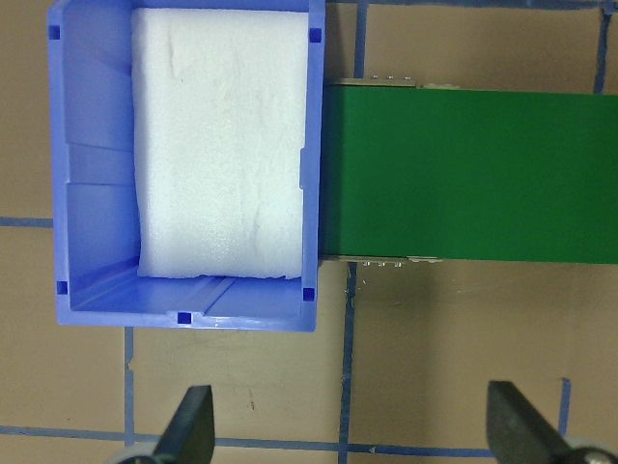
Pixel (94, 260) has a depth from the camera of 38 cm.
The camera is separated from the bin at (92, 146) by 37 cm.
The direct distance between pixel (143, 424) and pixel (94, 260) works out to 23 cm.
When pixel (281, 42) and pixel (143, 424) are compared by distance to the camera, the closer is pixel (281, 42).
Pixel (225, 27) lies at roughly 43 cm from the camera.
Pixel (49, 243) has a depth from the camera of 48 cm.
Measured in 3D, the distance from pixel (225, 27) to the bin at (92, 146) is 17 cm.
